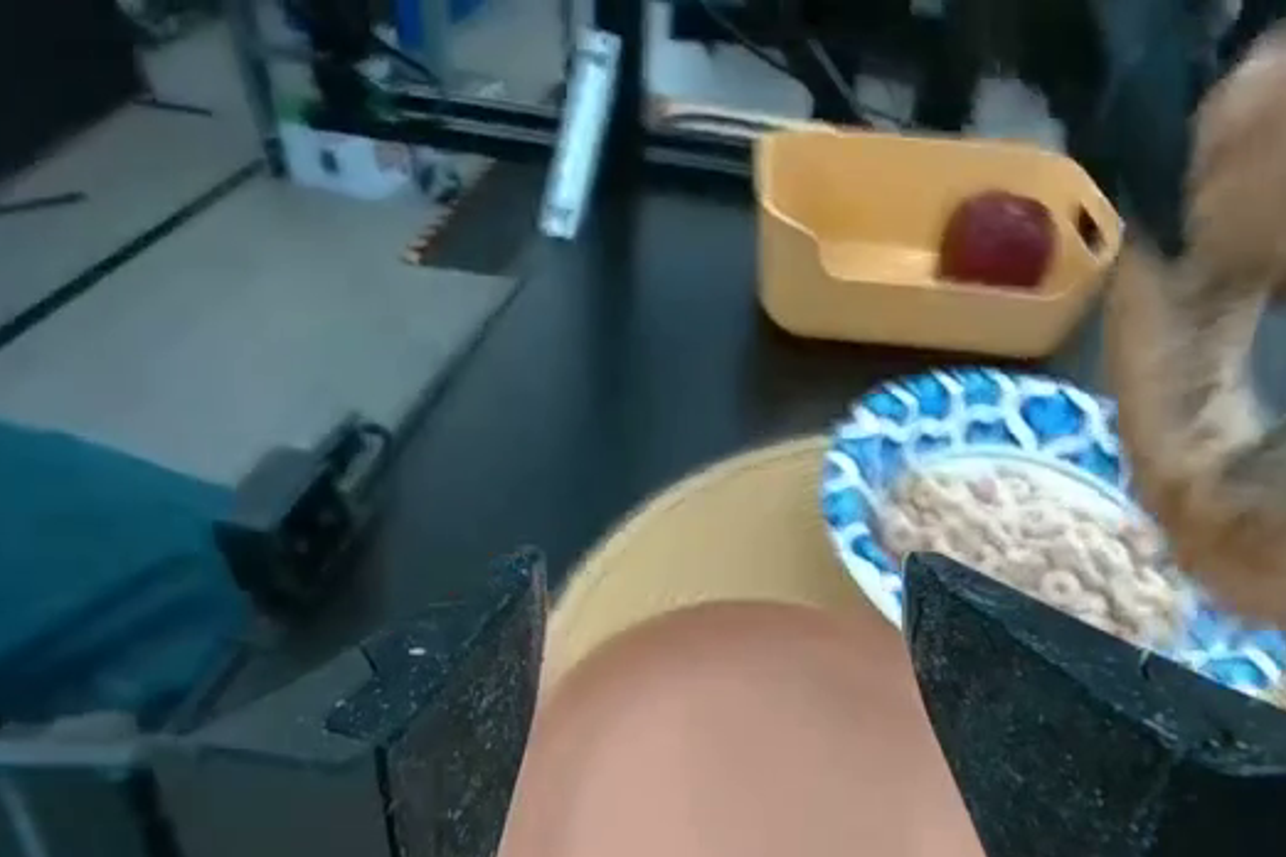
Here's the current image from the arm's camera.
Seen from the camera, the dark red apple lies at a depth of 447 millimeters.
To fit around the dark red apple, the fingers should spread 60 millimeters.
